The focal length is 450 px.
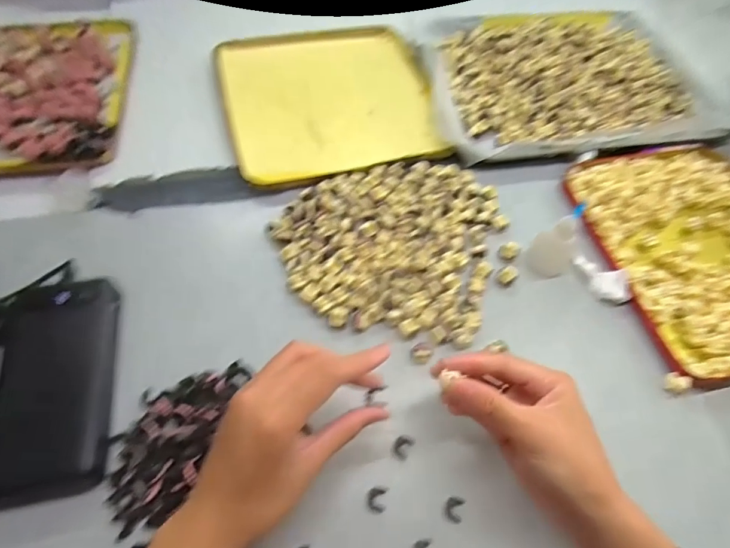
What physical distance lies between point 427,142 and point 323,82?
0.527 feet

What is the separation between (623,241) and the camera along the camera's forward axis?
437mm

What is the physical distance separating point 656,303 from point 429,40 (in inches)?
16.49

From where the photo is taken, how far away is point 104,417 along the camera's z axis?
1.070 feet

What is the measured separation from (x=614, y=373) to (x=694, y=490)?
0.321 ft

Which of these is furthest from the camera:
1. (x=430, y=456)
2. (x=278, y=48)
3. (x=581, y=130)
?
(x=278, y=48)

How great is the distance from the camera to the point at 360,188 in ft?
1.47

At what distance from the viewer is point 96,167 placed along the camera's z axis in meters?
0.45

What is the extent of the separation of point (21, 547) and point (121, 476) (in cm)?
7.9

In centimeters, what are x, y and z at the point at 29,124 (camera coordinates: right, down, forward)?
(-34.5, -15.4, 47.1)

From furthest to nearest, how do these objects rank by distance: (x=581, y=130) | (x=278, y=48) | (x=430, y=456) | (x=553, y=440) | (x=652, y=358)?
(x=278, y=48) → (x=581, y=130) → (x=652, y=358) → (x=430, y=456) → (x=553, y=440)

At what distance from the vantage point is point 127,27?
1.882 ft

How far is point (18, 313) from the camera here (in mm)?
345

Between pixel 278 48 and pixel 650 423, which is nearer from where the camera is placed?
pixel 650 423

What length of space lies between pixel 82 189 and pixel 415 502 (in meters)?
0.41

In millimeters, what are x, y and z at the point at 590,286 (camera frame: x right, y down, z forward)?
(211, 12, 410)

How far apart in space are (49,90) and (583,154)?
0.58 meters

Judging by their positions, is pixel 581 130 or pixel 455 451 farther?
pixel 581 130

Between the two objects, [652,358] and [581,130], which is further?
[581,130]

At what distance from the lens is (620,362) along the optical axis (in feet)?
1.25

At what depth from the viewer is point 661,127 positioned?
0.51 metres

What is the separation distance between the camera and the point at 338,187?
44.9 cm

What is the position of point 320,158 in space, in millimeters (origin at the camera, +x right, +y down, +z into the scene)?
(-47, -123, 475)
